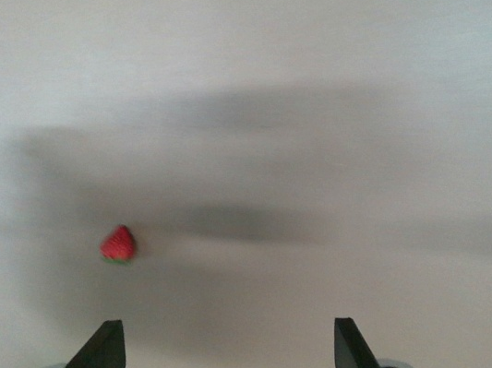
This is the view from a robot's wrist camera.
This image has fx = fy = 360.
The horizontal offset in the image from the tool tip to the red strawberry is 0.13 meters to the left.
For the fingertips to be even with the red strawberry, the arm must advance 0.20 meters.
